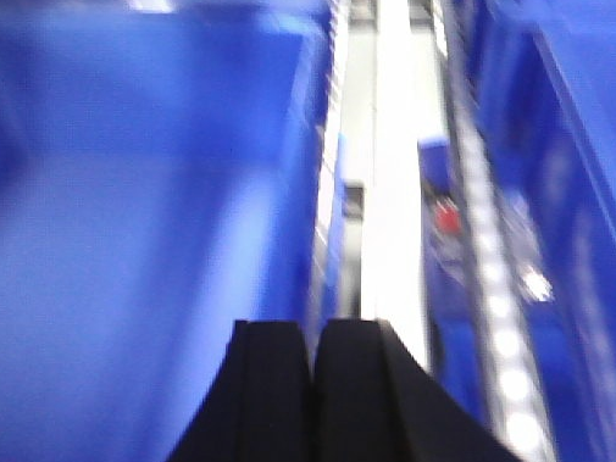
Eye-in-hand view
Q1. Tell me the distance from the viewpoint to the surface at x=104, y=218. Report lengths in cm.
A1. About 52.4 centimeters from the camera.

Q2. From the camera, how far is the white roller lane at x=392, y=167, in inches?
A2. Approximately 26.2 inches.

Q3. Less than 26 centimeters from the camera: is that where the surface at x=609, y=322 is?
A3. No

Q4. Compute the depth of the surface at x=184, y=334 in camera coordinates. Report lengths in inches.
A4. Around 17.9 inches.

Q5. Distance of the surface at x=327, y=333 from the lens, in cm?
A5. Somewhere near 11.4 centimeters.

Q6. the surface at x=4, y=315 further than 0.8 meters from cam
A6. No

